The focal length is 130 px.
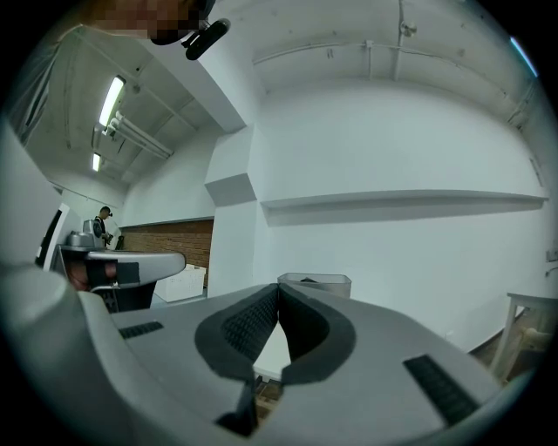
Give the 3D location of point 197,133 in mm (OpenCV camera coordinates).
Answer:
(-1361, -1479, 1751)

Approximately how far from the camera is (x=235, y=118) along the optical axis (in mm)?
863

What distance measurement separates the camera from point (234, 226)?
91.3cm

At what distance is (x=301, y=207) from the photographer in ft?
3.185

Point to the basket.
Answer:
(313, 286)

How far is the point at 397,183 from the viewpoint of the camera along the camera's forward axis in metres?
0.626

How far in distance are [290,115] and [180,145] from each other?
7.082ft

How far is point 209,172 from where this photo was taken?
941 millimetres

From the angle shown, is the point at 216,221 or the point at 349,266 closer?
the point at 349,266

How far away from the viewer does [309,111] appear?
100.4cm

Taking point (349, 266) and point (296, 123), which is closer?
point (349, 266)

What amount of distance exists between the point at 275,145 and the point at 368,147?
28.37 inches

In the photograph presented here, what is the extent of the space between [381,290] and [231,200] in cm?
120.9

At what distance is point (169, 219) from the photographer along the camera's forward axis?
4.514 feet

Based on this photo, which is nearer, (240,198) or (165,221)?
(240,198)

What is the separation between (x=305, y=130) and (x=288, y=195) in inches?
24.50

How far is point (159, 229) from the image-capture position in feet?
5.427

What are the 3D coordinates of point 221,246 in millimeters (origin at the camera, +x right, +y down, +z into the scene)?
(-425, 178, 913)
